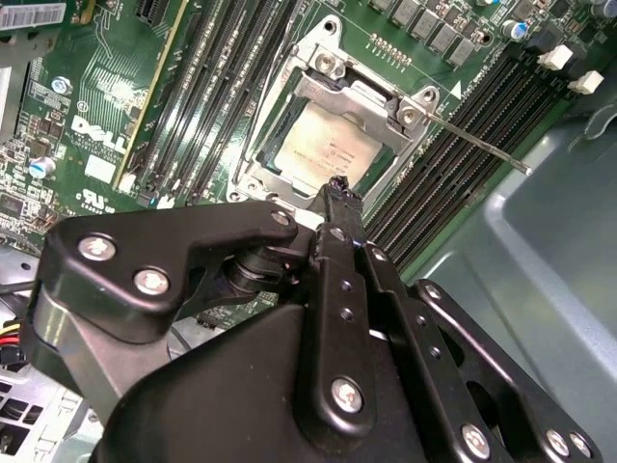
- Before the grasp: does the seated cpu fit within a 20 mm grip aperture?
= no
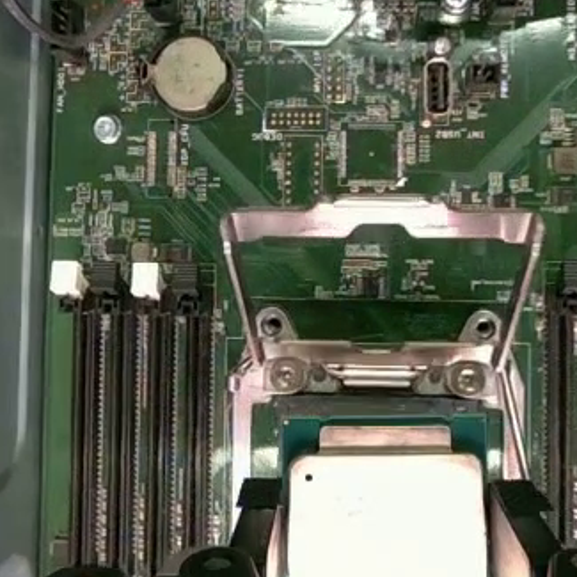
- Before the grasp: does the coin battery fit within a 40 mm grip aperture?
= yes
